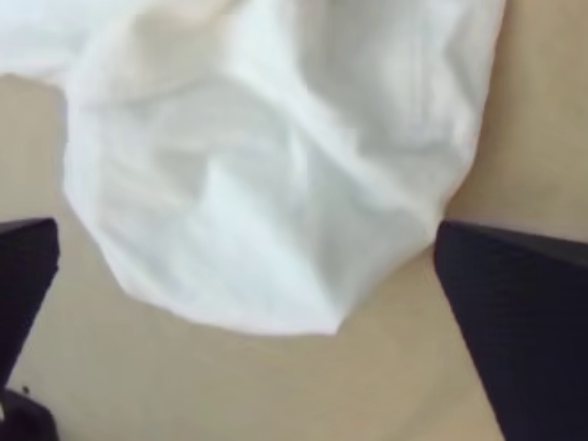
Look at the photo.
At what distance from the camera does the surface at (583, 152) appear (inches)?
About 8.1 in.
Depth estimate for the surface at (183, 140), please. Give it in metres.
About 0.204 m.
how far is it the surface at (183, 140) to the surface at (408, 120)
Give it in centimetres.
About 7.6 cm.
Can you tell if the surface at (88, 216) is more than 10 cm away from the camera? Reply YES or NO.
YES.
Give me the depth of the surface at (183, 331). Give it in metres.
About 0.302 m.
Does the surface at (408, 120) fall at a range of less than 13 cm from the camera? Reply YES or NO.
NO.
